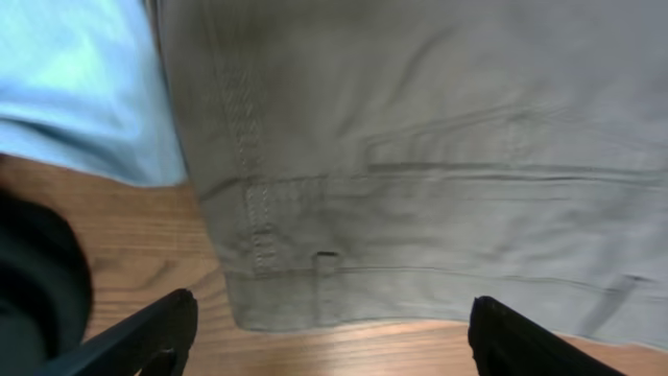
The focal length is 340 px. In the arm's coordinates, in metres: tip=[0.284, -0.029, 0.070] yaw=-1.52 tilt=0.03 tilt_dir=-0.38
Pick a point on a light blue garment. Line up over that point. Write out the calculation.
Light blue garment: at (87, 115)
Going straight down, the gripper lands at: (332, 190)
Error right in the picture ≈ -0.103 m
Error up in the picture ≈ 0.039 m
Picture right, in the arm's axes = (cos(yaw), sin(yaw)) = (cos(-1.52), sin(-1.52)) = (0.051, -0.999)
Picture up, in the arm's axes = (-sin(yaw), cos(yaw)) = (0.999, 0.051)
Move = error right × picture right + error up × picture up = -0.103 × (0.051, -0.999) + 0.039 × (0.999, 0.051) = (0.034, 0.105) m
New position = tip + move = (0.284, -0.029) + (0.034, 0.105) = (0.318, 0.076) m
Length of the move = √(0.034² + 0.105²) = 0.110 m
Lined up to begin with (within 0.02 m)? 0.110 ≥ 0.02, so no
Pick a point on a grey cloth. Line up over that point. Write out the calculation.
Grey cloth: at (425, 136)
Going straight down, the gripper lands at: (332, 190)
Error right in the picture ≈ 0.042 m
Error up in the picture ≈ 0.028 m
Picture right, in the arm's axes = (cos(yaw), sin(yaw)) = (cos(-1.52), sin(-1.52)) = (0.051, -0.999)
Picture up, in the arm's axes = (-sin(yaw), cos(yaw)) = (0.999, 0.051)
Move = error right × picture right + error up × picture up = 0.042 × (0.051, -0.999) + 0.028 × (0.999, 0.051) = (0.030, -0.041) m
New position = tip + move = (0.284, -0.029) + (0.030, -0.041) = (0.314, -0.070) m
Length of the move = √(0.030² + (-0.041)²) = 0.051 m
Lined up to begin with (within 0.02 m)? 0.051 ≥ 0.02, so no
